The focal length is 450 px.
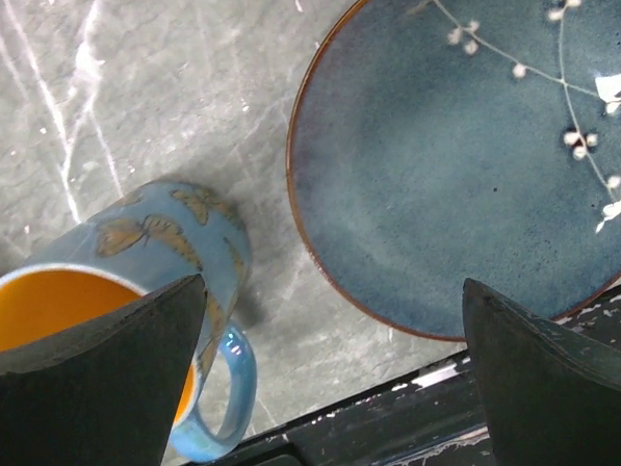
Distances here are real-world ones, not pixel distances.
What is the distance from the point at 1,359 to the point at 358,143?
0.190 meters

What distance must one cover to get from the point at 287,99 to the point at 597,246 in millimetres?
198

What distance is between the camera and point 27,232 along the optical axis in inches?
11.12

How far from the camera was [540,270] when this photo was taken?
0.261m

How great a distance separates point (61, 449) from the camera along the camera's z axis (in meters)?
0.080

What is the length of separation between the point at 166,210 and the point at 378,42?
13.1 cm

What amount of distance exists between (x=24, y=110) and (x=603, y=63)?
309 mm

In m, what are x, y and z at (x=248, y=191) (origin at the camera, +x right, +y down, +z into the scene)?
(-0.036, -0.024, 0.268)

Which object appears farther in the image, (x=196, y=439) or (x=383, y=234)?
(x=383, y=234)

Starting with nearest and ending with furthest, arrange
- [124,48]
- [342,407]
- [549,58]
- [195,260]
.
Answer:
[195,260], [549,58], [124,48], [342,407]

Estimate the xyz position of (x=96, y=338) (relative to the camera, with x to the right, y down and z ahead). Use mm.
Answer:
(-43, 21, 95)

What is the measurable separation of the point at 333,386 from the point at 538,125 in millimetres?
216

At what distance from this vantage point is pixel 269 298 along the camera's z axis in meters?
0.293

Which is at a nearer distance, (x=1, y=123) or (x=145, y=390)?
(x=145, y=390)

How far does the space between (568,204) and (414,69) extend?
0.395 ft

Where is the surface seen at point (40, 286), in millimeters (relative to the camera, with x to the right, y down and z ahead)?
(-114, 23, 200)

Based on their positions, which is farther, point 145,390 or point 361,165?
point 361,165

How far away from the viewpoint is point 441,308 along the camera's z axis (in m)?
0.267

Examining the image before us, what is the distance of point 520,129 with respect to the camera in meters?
0.238

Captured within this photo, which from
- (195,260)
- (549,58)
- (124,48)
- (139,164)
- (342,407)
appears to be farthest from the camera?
(342,407)

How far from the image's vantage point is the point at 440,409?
1.046 feet

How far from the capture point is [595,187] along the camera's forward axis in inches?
9.60

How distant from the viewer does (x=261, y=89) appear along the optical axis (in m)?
0.247
